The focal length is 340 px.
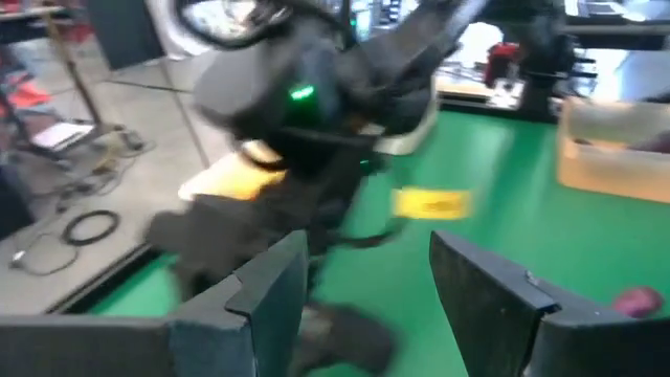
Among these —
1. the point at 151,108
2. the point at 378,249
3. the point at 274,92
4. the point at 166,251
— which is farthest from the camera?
the point at 151,108

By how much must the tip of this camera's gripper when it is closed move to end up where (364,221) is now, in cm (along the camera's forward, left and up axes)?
(32.3, -2.4, -1.8)

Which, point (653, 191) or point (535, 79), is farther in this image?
point (535, 79)

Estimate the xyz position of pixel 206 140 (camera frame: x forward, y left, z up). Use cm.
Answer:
(276.4, 107.0, 41.8)

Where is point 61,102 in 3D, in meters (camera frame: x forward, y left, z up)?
(3.284, 2.707, 0.881)

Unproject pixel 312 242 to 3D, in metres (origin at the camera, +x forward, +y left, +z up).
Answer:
(0.216, 0.016, -0.032)

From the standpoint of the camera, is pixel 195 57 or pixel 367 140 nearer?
pixel 367 140

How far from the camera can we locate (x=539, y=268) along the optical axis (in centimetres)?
35.0

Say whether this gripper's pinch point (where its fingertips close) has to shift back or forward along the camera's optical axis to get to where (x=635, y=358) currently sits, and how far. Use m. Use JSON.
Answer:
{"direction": "back", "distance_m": 0.070}

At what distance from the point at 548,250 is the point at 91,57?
5006 mm

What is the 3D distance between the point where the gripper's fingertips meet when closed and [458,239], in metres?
0.028

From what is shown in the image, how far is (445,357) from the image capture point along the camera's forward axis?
11.00 inches

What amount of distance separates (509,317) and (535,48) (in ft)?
1.983

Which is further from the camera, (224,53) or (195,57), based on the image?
(195,57)

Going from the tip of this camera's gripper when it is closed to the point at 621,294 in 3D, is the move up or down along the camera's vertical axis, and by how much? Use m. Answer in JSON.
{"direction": "down", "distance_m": 0.073}

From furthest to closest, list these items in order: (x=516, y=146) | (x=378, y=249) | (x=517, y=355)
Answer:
(x=516, y=146) > (x=378, y=249) > (x=517, y=355)

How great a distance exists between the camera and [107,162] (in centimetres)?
254.0

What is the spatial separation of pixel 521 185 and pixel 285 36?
0.413m

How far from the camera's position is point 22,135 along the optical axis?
2505 millimetres

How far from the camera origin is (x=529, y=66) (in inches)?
23.52

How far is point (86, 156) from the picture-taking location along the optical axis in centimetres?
264.7

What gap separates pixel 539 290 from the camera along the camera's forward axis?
66mm

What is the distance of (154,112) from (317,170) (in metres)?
3.724

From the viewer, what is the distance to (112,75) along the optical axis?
4.261 meters

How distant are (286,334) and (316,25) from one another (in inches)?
7.33

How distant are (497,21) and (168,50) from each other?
16.300 ft

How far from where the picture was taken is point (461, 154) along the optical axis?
0.557 metres
